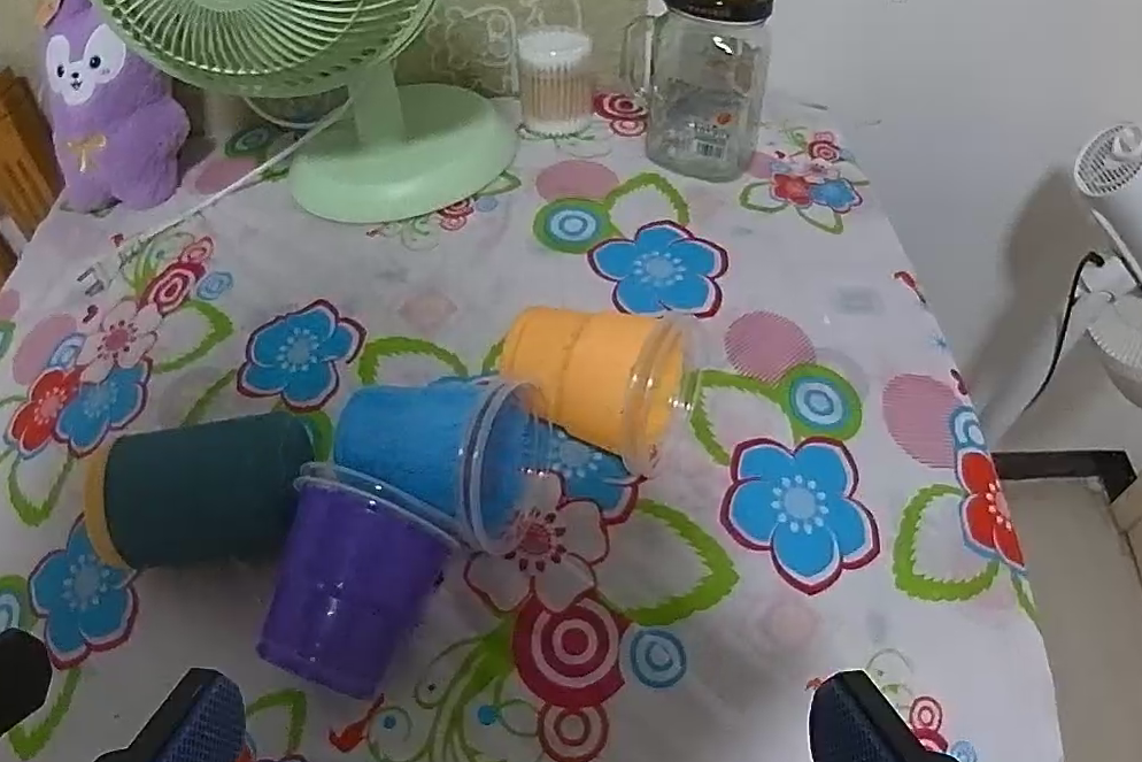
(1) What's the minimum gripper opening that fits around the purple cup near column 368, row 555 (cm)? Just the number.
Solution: 6
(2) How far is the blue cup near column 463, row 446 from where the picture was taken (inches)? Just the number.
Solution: 11
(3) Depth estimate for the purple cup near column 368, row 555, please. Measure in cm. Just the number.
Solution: 26
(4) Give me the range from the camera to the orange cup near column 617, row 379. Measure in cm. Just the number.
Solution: 29
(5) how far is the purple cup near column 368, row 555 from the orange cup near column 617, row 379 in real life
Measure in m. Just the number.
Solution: 0.12
